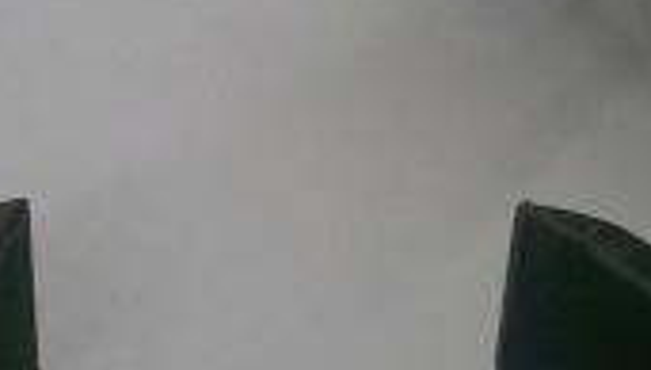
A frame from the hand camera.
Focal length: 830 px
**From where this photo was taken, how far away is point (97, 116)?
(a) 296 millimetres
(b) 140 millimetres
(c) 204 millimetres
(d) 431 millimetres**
(c) 204 millimetres

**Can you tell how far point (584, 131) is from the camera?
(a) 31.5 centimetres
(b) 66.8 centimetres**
(a) 31.5 centimetres

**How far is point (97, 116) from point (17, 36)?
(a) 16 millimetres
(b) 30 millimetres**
(b) 30 millimetres

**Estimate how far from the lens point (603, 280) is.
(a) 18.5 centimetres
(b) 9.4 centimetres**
(b) 9.4 centimetres

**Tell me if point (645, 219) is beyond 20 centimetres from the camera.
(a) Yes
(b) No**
(a) Yes

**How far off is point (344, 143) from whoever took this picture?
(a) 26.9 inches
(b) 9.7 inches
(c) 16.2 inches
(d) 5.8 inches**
(b) 9.7 inches

